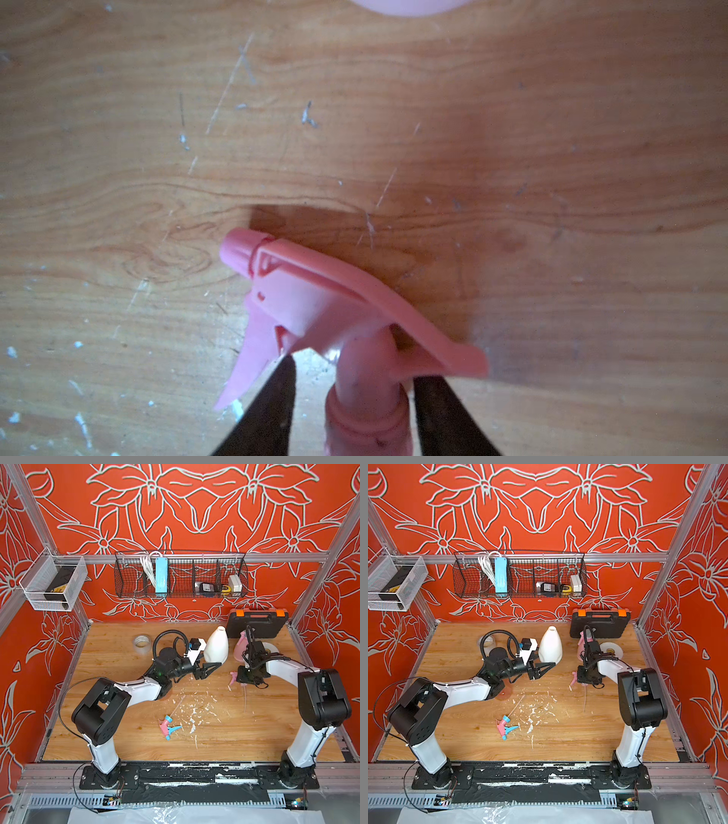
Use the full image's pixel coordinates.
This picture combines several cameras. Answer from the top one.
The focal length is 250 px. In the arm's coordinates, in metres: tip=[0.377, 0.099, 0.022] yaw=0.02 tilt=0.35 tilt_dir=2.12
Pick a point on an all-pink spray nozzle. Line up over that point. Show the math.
All-pink spray nozzle: at (315, 299)
Spot straight below the gripper: (357, 367)
Error right in the image ≈ -0.011 m
Error up in the image ≈ 0.029 m
Image right, in the arm's axes = (cos(yaw), sin(yaw)) = (cos(0.02), sin(0.02)) = (1.000, 0.020)
Image up, in the arm's axes = (-sin(yaw), cos(yaw)) = (-0.020, 1.000)
Move = error right * image right + error up * image up = -0.011 * (1.000, 0.020) + 0.029 * (-0.020, 1.000) = (-0.012, 0.029) m
Goal = tip + move = (0.377, 0.099) + (-0.012, 0.029) = (0.365, 0.128) m
Length of the move = sqrt((-0.012)^2 + 0.029^2) = 0.031 m
Already lined up (within 0.02 m)? 0.031 >= 0.02, so no
